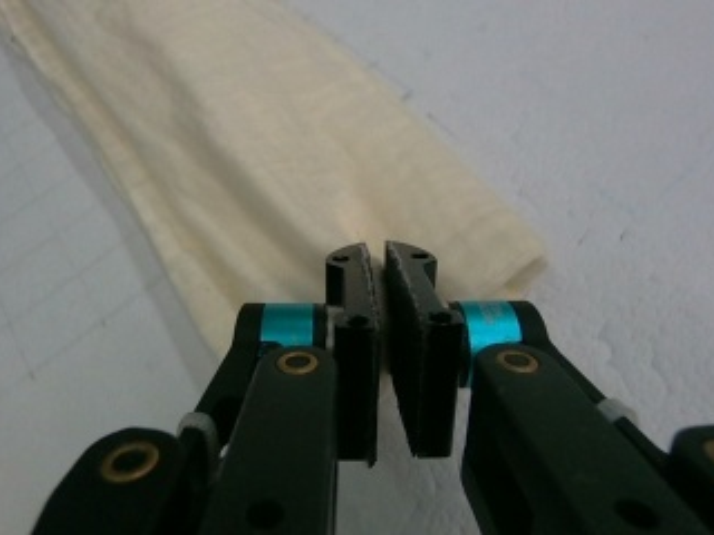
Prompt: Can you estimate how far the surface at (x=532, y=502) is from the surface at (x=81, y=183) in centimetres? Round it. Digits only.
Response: 16

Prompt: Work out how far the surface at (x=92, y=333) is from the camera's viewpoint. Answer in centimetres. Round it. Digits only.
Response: 13

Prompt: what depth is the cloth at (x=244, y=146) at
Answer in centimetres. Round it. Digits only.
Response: 15

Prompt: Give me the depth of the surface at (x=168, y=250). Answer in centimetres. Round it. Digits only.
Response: 14

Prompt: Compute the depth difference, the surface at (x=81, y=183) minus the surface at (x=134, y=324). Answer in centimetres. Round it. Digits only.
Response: 3

